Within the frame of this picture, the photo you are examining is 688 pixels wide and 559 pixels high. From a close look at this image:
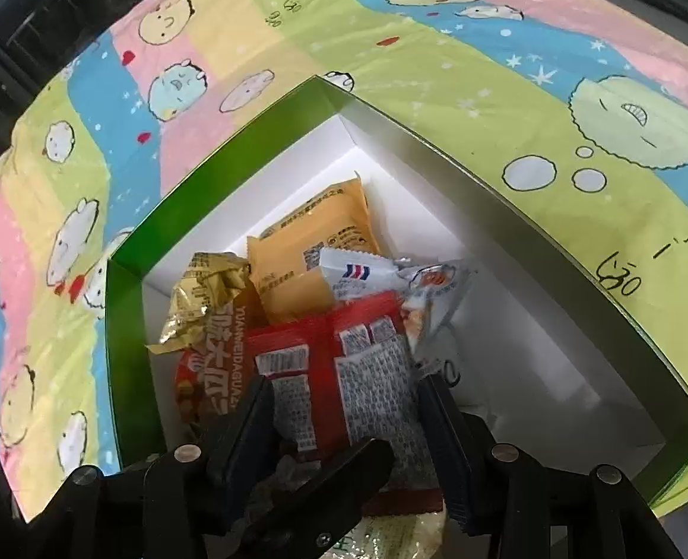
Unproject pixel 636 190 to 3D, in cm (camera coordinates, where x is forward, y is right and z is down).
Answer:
(16.8, 18.0, -5.6)

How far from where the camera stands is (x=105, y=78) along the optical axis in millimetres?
458

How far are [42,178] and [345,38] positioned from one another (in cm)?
57.3

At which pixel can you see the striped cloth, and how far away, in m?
(469, 78), 0.267 m

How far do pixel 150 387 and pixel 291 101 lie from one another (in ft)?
0.658

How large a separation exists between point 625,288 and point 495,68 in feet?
0.734

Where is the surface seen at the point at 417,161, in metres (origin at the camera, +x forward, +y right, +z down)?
(0.168, 0.035, -0.057)

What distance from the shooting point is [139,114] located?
0.490 metres

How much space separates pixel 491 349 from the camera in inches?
6.24

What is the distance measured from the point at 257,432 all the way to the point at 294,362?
0.045 m

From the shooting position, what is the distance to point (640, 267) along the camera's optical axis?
0.145 metres

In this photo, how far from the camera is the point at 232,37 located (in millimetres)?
460

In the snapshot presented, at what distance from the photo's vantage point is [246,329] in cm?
16.9

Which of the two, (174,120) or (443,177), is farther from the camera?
(174,120)

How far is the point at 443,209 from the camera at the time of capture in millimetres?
184

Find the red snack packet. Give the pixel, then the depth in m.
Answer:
[344,375], 0.129 m

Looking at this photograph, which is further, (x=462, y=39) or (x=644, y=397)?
(x=462, y=39)

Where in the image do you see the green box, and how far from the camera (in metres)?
(126, 322), 0.208 metres

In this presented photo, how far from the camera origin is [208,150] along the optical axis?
1.235 feet

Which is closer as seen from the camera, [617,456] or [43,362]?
[617,456]
